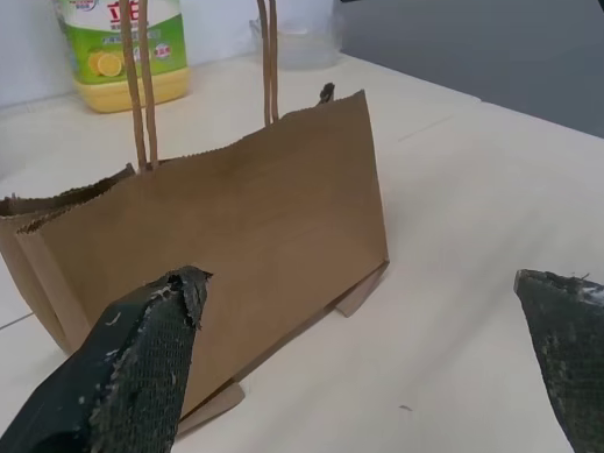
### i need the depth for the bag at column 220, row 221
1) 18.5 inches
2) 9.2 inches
2

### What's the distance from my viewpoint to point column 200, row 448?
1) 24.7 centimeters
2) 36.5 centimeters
1

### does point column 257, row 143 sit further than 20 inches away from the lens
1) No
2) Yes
1

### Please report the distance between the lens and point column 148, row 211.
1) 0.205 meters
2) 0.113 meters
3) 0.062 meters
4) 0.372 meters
1

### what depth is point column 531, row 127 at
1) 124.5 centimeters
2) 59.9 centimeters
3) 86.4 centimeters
2

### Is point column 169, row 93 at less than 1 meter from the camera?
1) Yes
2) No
1

